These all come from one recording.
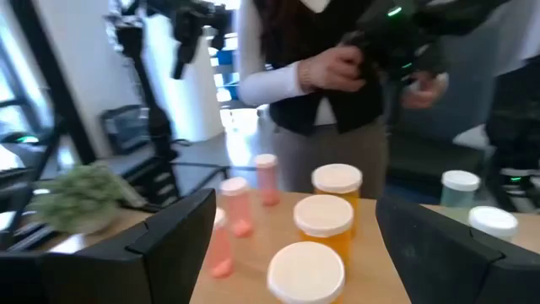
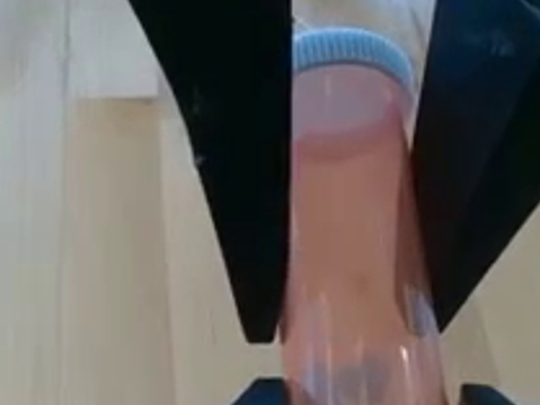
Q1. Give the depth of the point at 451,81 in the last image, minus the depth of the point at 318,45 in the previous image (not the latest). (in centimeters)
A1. -37.1 cm

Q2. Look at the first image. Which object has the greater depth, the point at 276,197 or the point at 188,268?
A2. the point at 276,197

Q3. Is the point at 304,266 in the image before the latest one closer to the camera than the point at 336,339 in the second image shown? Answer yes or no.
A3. no

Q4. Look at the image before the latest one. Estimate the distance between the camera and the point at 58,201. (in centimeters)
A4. 55.1 cm

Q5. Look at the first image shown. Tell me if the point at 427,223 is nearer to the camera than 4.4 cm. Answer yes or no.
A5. no

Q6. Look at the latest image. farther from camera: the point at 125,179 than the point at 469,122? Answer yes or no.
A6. yes

